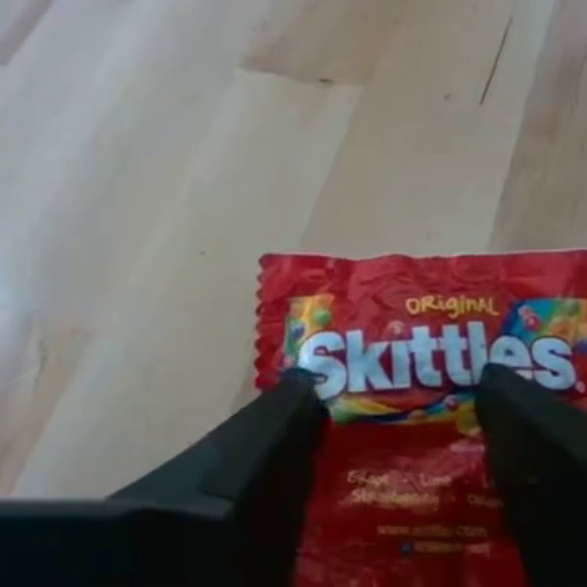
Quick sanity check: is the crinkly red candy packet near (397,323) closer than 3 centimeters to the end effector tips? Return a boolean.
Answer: True
